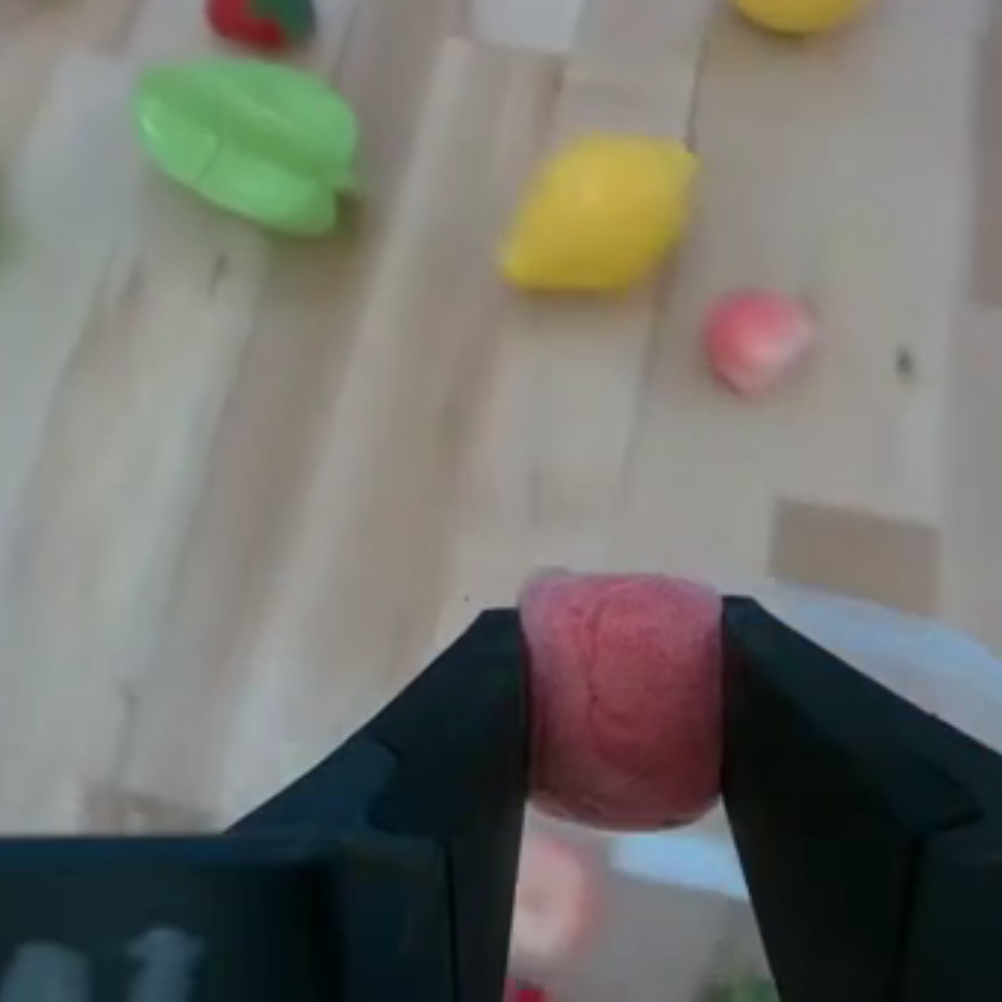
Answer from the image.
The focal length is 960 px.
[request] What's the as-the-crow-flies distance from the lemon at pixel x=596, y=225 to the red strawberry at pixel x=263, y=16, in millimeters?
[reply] 141
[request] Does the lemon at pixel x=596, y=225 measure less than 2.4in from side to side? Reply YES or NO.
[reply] YES
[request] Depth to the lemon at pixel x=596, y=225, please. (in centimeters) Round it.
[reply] 27
